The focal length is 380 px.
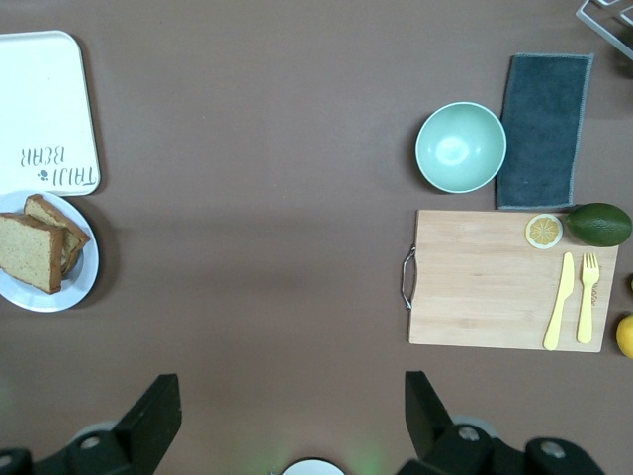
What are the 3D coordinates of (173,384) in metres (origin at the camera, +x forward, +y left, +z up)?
(0.143, 0.055, -0.055)

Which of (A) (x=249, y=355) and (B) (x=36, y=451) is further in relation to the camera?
(B) (x=36, y=451)

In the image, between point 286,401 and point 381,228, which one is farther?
point 286,401

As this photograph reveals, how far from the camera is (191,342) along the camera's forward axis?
28.03 inches

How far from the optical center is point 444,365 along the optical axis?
68.5 centimetres

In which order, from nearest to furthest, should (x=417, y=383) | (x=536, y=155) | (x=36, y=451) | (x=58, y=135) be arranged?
(x=417, y=383) → (x=536, y=155) → (x=58, y=135) → (x=36, y=451)

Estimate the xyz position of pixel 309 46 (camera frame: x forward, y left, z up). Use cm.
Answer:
(60.6, 1.5, 30.7)

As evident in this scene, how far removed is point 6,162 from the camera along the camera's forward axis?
2.207ft

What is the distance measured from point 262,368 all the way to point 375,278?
10.62 inches

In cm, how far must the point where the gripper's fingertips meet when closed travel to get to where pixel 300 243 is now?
50.5

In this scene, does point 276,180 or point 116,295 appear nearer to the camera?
point 276,180

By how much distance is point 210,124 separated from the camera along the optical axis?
25.13 inches

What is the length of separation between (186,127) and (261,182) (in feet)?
0.513

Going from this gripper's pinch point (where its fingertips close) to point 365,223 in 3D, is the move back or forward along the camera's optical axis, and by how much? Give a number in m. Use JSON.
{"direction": "forward", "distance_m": 0.489}

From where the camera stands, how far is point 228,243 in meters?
0.674

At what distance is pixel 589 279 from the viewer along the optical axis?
629mm

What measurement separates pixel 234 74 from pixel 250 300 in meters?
0.385

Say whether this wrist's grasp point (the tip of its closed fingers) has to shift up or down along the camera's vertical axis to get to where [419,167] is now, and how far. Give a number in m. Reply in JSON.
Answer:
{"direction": "up", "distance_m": 0.168}

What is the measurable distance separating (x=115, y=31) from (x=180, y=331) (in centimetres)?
52.5

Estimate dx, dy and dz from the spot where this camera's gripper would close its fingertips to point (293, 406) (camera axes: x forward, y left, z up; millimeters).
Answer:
(557, 37, -256)

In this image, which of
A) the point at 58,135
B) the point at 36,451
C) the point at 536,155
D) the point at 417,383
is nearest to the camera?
the point at 417,383

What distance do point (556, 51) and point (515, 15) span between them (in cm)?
8.5

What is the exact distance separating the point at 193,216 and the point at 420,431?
1.998ft

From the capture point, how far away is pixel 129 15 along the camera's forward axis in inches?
24.23

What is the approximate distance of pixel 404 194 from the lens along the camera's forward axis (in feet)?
2.099

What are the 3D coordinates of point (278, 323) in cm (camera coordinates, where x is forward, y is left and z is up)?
(69.4, 7.3, -15.2)

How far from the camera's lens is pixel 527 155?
612mm
